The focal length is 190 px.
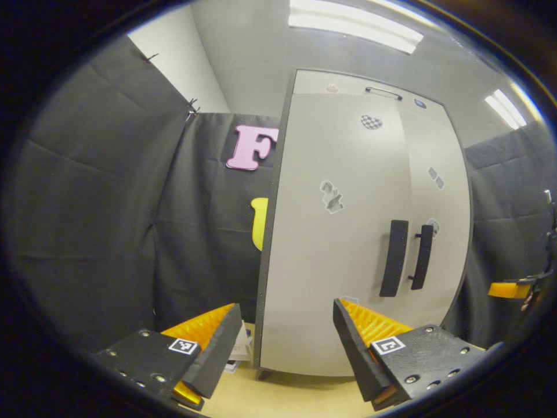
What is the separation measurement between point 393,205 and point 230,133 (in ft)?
3.290

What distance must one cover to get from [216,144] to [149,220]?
1.993 ft

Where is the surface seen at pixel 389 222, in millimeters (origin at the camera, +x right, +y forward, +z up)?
(214, 314, -30)

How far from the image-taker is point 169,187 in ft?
2.825

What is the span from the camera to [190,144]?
94.3 centimetres

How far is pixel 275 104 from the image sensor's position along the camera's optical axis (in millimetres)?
1959

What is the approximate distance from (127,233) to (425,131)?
1.149 metres

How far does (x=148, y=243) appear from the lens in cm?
72.8

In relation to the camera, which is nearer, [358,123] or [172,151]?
[358,123]

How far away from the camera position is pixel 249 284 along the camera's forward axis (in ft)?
2.752

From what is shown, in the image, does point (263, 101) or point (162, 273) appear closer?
point (162, 273)

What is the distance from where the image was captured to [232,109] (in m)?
2.100

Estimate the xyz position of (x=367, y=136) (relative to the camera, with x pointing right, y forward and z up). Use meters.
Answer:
(0.197, 0.350, 0.184)

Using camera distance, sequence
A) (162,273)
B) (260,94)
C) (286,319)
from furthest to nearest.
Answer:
(260,94)
(162,273)
(286,319)

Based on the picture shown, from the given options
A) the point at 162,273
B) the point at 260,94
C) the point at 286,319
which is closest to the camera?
the point at 286,319

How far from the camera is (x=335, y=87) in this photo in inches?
15.74

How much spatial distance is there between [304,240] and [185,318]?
0.867m

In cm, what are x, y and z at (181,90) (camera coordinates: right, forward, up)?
(-74.6, 99.3, 102.8)

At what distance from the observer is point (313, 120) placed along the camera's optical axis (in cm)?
38.0

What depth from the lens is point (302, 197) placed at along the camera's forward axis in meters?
0.353

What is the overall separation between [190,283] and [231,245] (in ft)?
1.015

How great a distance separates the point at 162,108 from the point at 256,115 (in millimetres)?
609

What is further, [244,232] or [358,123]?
[244,232]
